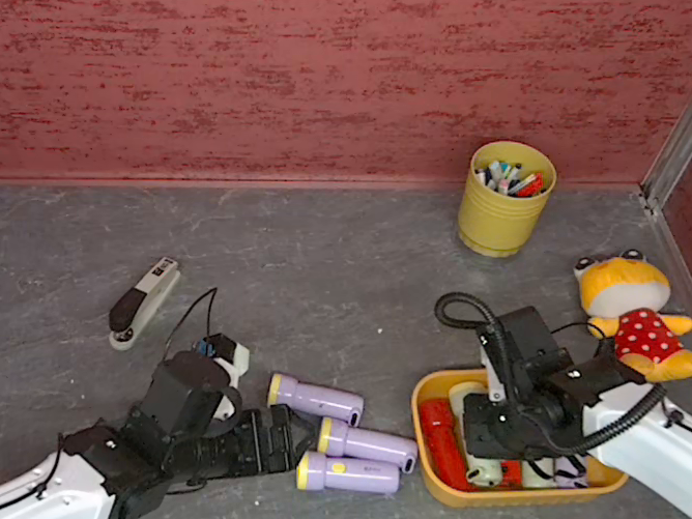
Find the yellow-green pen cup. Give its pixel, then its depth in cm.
(507, 189), 105.6 cm
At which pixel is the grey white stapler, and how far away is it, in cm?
(159, 283), 105.9 cm
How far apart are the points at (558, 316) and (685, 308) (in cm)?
20.2
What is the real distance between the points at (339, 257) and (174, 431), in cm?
54.5
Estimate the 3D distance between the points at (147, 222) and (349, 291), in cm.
34.0
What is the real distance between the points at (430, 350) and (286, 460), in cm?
37.5
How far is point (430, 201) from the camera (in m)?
1.226
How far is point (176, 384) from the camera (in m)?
0.647
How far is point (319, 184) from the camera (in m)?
1.258
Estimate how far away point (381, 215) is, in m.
1.204
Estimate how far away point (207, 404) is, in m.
0.670
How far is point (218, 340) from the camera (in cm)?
78.9
